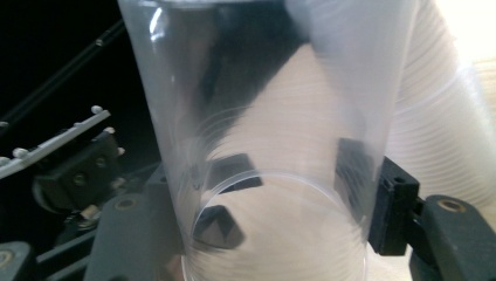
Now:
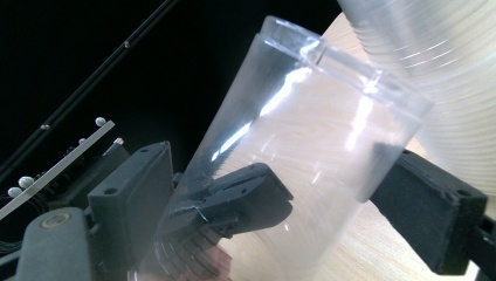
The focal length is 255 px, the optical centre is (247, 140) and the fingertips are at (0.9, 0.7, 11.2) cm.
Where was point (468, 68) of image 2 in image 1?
[412, 106]
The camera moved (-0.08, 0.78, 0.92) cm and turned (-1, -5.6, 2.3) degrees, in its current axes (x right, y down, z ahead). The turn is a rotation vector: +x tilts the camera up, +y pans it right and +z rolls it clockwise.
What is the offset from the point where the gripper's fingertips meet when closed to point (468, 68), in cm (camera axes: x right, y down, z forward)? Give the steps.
Match in image 1: (412, 106)
Lens distortion: small
Without the rotation = (412, 106) rotated by (1, 5.6, -2.3) degrees = (449, 91)
Disparity in y = 91 - 68 = 23 px
Pixels from centre = 91 - 140 = -49 px
Depth = (focal length * move down - pixels from centre * move ahead) / disparity = (255 * 0.78 - (-49) * 0.92) / 23 = (198.9 - (-45.08)) / 23 = 243.98 / 23 = 10.6 cm
Right of the camera = (x - centre x) * depth / focal length = (468 - 247) * 10.6 / 255 = 9.2 cm
Down from the camera = (y - centre y) * depth / focal length = (68 - 140) * 10.6 / 255 = -3.0 cm
Offset = (right, down, depth) - fingertips = (9.2, -3.0, 10.6) - (0.9, 0.7, 11.2) = (8.3, -3.7, -0.6) cm
If I closed now, would that point be between the fingertips? no
